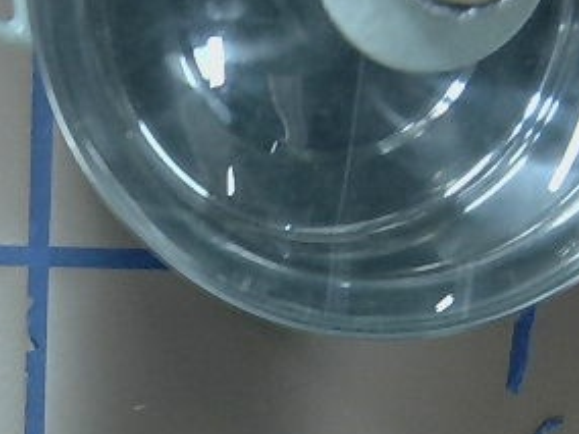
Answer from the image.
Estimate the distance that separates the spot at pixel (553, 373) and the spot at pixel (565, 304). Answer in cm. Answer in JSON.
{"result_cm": 3.6}
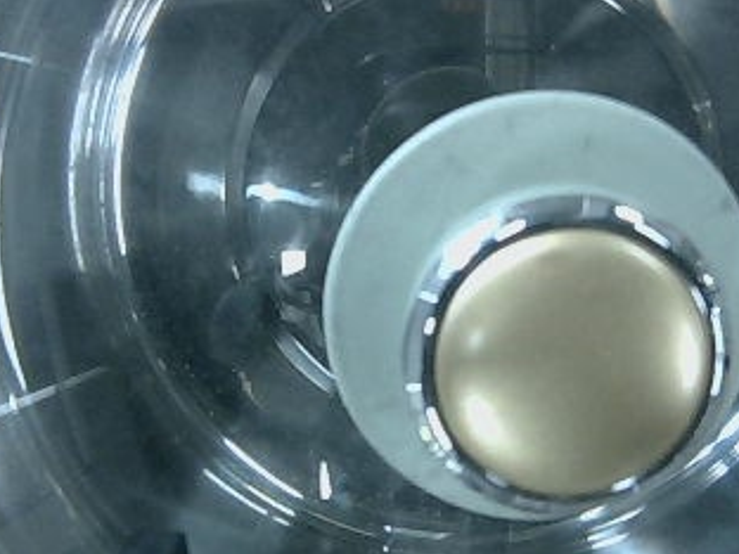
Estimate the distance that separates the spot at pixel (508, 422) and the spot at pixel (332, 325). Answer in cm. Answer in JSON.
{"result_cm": 3.7}
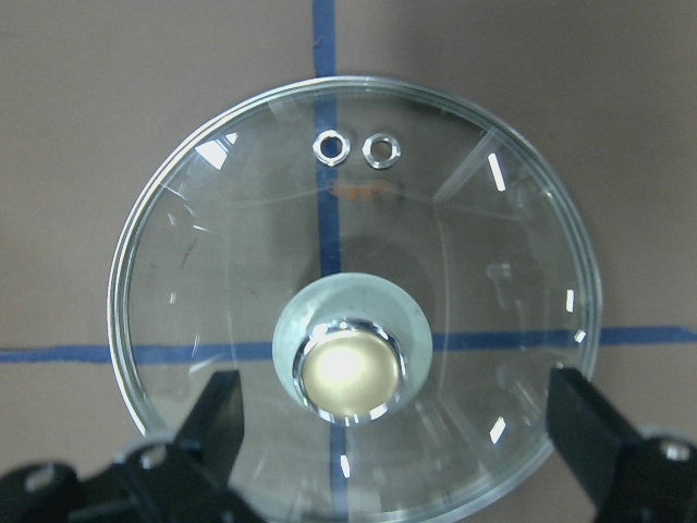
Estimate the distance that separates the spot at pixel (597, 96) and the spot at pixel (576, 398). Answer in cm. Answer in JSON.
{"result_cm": 16.8}
